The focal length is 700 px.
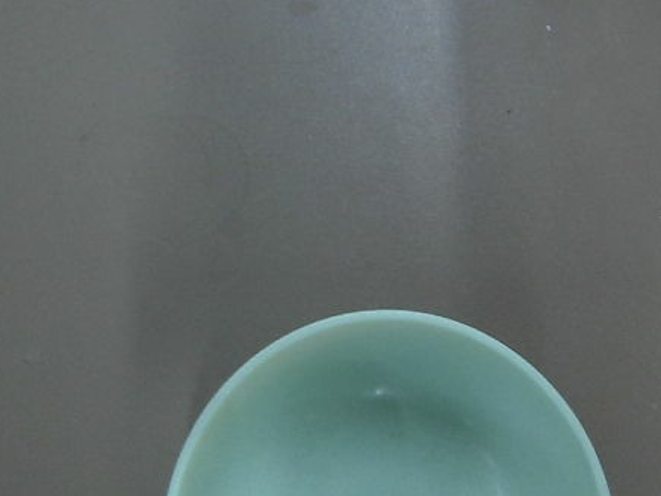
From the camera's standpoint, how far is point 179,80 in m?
0.306

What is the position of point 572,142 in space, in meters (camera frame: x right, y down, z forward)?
(0.103, -0.045, 0.292)

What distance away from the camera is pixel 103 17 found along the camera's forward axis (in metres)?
0.314

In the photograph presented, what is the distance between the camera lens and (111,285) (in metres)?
0.289

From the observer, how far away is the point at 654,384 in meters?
0.271

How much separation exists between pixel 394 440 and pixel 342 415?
0.022 meters

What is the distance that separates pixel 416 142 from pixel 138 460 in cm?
16.9

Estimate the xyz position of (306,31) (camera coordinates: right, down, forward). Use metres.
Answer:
(-0.011, -0.097, 0.308)

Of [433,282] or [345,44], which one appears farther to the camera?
[345,44]

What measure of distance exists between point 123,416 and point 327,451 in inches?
3.19

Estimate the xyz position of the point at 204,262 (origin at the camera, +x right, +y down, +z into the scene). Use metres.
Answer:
(-0.051, 0.006, 0.289)

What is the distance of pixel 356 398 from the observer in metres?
0.264

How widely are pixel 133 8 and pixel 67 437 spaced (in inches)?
7.31

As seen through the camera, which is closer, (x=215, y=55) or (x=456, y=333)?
(x=456, y=333)

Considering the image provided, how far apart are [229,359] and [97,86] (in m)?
0.133

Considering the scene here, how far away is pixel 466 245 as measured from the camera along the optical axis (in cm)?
28.5

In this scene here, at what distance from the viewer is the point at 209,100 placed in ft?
0.996

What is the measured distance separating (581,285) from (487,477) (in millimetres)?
84

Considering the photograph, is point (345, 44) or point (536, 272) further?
point (345, 44)

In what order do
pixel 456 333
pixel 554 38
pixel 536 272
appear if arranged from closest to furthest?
pixel 456 333 < pixel 536 272 < pixel 554 38

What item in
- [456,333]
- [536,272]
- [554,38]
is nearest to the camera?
[456,333]

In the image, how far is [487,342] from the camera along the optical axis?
221 millimetres

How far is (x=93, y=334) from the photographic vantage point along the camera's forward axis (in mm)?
285
